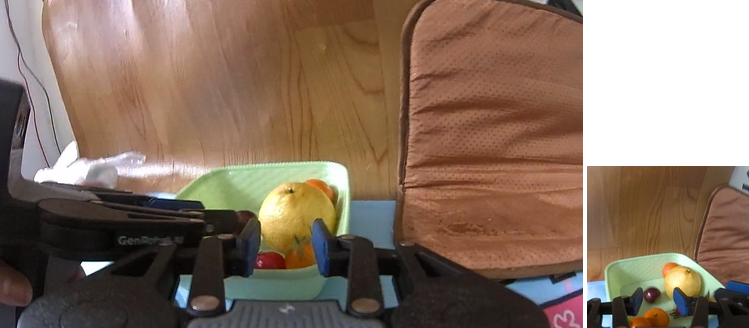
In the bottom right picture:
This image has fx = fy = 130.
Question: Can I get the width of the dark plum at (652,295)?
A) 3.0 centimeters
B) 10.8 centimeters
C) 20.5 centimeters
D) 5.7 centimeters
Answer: A

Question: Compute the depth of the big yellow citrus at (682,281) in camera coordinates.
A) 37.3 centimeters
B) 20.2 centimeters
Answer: B

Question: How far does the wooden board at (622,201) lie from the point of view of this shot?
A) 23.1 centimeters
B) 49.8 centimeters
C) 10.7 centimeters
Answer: A

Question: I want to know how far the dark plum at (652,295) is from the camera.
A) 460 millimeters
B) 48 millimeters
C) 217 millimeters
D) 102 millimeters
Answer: C

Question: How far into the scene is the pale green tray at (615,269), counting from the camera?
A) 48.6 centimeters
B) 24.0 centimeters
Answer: B

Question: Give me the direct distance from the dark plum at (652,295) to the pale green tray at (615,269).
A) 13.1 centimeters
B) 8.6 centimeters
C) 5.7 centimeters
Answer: B

